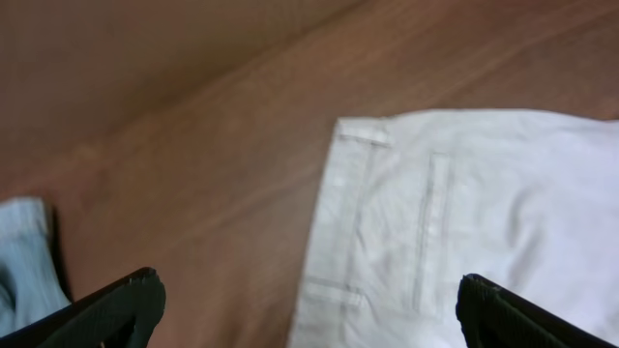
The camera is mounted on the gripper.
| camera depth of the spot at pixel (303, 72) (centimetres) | 35.6 |
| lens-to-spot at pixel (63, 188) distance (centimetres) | 33.5 |
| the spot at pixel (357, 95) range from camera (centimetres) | 33.8 |
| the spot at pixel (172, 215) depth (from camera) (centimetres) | 31.1 |
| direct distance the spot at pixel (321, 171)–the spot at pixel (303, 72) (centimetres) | 12.2 |
